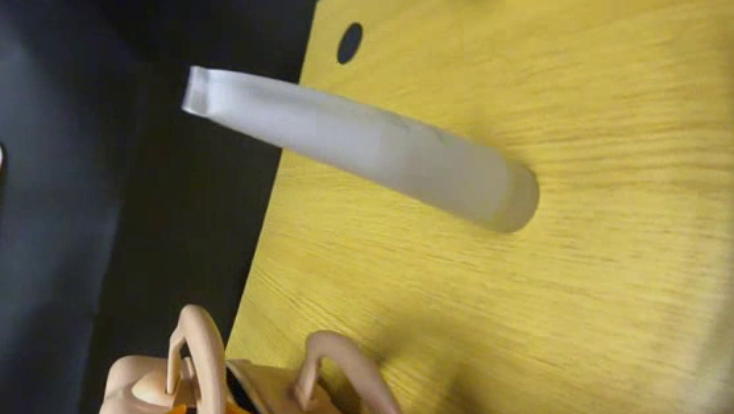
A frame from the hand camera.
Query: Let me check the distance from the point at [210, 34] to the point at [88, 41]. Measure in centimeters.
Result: 15 cm.
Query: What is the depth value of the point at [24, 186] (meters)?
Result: 0.34 m.
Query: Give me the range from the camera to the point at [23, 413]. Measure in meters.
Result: 0.33 m.
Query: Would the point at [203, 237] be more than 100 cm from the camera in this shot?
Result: No.
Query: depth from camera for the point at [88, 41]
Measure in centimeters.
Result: 37 cm.
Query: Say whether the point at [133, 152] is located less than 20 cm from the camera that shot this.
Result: No.
